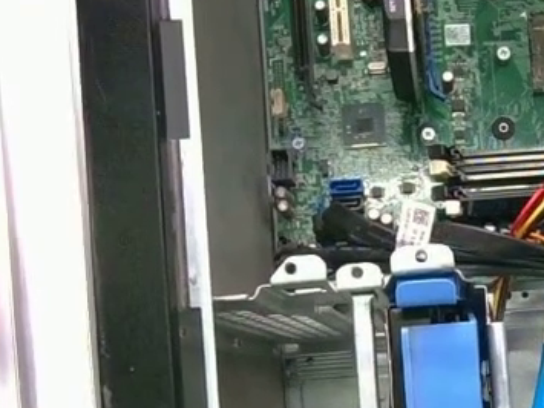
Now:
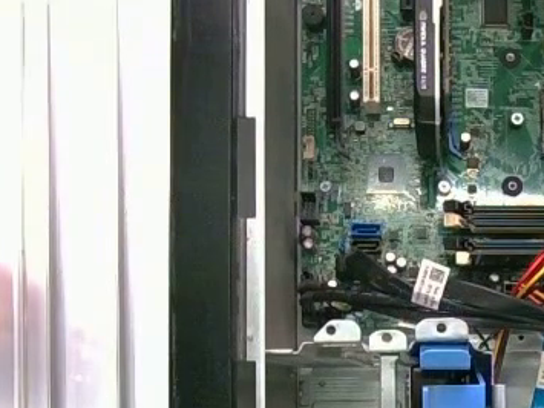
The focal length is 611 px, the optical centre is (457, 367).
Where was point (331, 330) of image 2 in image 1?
[291, 268]
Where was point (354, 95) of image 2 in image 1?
[322, 39]
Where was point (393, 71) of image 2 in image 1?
[363, 12]
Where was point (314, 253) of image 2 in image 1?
[291, 218]
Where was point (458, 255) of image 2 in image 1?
[448, 205]
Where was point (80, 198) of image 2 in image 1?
[37, 179]
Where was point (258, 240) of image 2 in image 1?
[194, 163]
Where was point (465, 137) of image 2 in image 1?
[447, 76]
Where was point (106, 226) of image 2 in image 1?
[67, 207]
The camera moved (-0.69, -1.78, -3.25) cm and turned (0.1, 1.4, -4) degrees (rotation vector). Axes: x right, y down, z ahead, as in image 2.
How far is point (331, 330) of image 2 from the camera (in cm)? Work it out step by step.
Same point in image 1: (291, 268)
Lens distortion: small
With the camera's turn undone = (291, 268) rotated by (-0.1, -1.4, 4) degrees = (282, 256)
Shift in y = 256 - 330 = -74 px
Pixels from centre = 256 - 367 = -111 px
Depth = (focal length × move down - pixels from centre × move ahead) / shift = (611 × (-1.78) - (-111) × (-3.25)) / (-74) = (-1087.58 - 360.75) / (-74) = -1448.33 / (-74) = 19.6 cm
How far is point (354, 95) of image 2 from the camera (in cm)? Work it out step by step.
Same point in image 1: (322, 39)
Lens distortion: small
With the camera's turn undone = (322, 39) rotated by (-0.1, -1.4, 4) degrees = (330, 29)
Shift in y = 29 - 95 = -66 px
Pixels from centre = 29 - 367 = -338 px
Depth = (focal length × move down - pixels from centre × move ahead) / shift = (611 × (-1.78) - (-338) × (-3.25)) / (-66) = (-1087.58 - 1098.5) / (-66) = -2186.08 / (-66) = 33.1 cm
